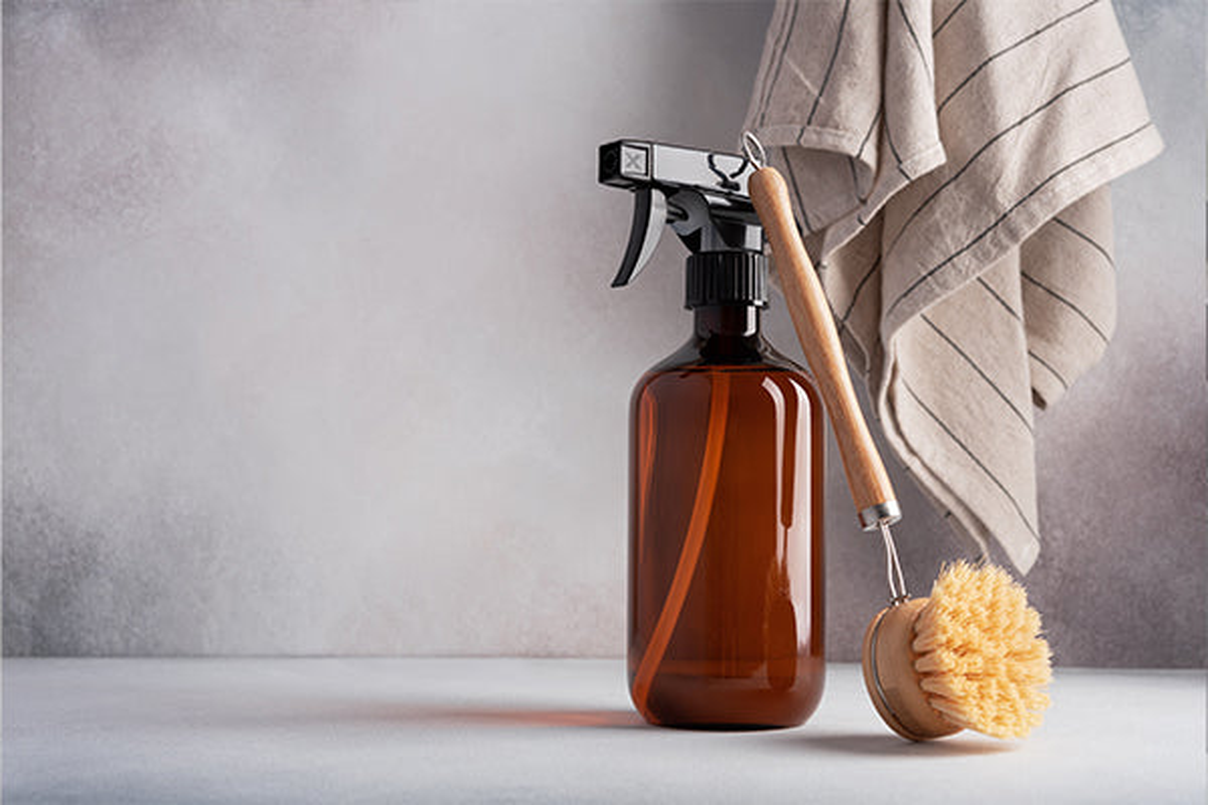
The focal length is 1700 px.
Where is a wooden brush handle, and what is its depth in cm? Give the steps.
Pixel: (824, 349)
Opposite edges: (764, 168), (880, 518)
Span in the image = √((880 − 764)² + (518 − 168)²) = 369 px
Actual span ≈ 13.3 cm
Distance = focal length × actual span ÷ span in the image = 1700 × 13.3 ÷ 369 = 61.3 cm
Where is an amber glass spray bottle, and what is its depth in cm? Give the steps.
Pixel: (721, 471)
Opposite edges: (689, 149), (737, 725)
Span in the image = √((737 − 689)² + (725 − 149)²) = 578 px
Actual span ≈ 21.5 cm
Distance = focal length × actual span ÷ span in the image = 1700 × 21.5 ÷ 578 = 63.2 cm
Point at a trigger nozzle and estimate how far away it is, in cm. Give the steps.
Pixel: (643, 234)
Opposite edges: (625, 284), (657, 190)
Span in the image = √((657 − 625)² + (284 − 190)²) = 99 px
Actual span ≈ 3.9 cm
Distance = focal length × actual span ÷ span in the image = 1700 × 3.9 ÷ 99 = 67.0 cm
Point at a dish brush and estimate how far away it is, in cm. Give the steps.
Pixel: (967, 604)
Opposite edges: (743, 139), (1003, 737)
Span in the image = √((1003 − 743)² + (737 − 139)²) = 652 px
Actual span ≈ 22.8 cm
Distance = focal length × actual span ÷ span in the image = 1700 × 22.8 ÷ 652 = 59.4 cm
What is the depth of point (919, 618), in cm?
59.7
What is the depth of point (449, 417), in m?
0.866
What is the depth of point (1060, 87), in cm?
75.6
